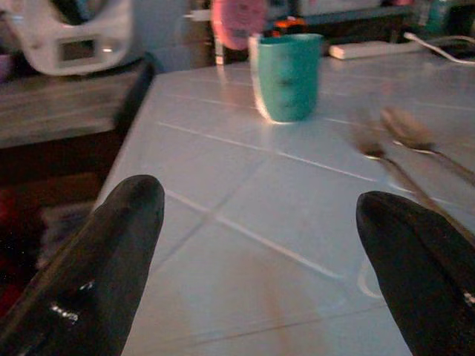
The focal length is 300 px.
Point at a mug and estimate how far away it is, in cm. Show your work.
Location: (286, 74)
Opposite edges: (257, 78), (318, 78)
Apparent size = 318 - 257 = 61 px
Actual size ≈ 6.9 cm
Distance = focal length × actual size / apparent size = 300 × 6.9 / 61 = 33.9 cm
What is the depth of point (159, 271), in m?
0.19
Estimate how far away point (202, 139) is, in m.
0.36
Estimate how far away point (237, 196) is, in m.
0.25
